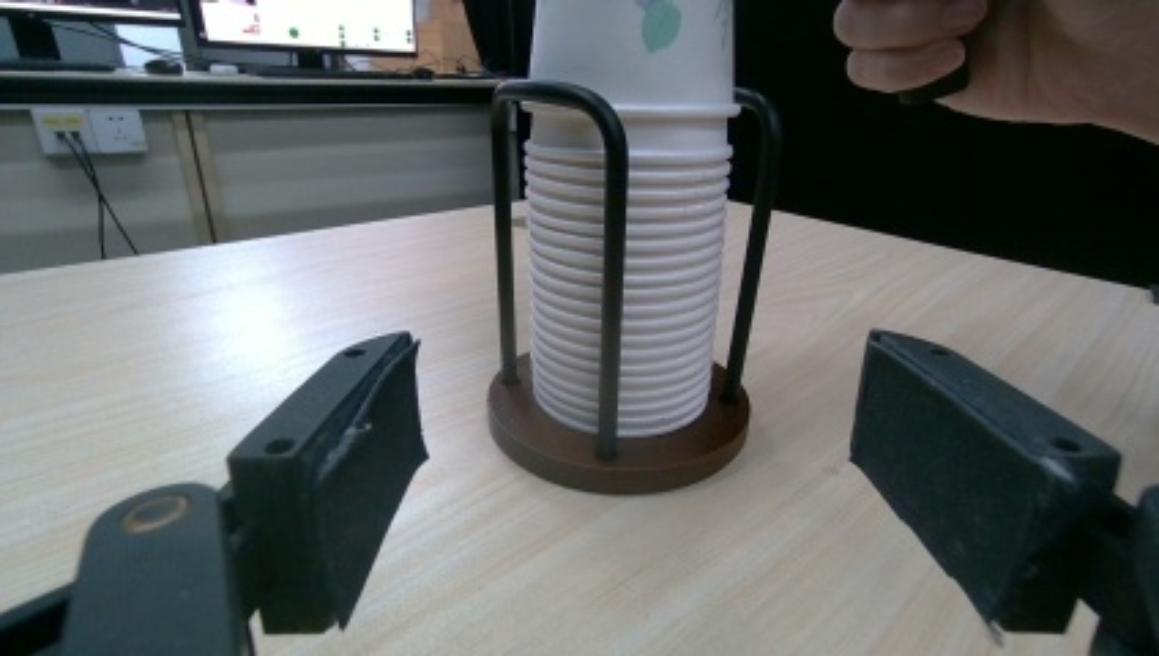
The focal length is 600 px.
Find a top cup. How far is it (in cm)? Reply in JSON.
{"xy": [641, 50], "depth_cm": 17.0}
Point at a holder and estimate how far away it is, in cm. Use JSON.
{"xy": [597, 463], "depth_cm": 20.4}
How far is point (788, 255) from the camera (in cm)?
49.0
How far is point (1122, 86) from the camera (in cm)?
19.5
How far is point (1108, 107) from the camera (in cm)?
20.2
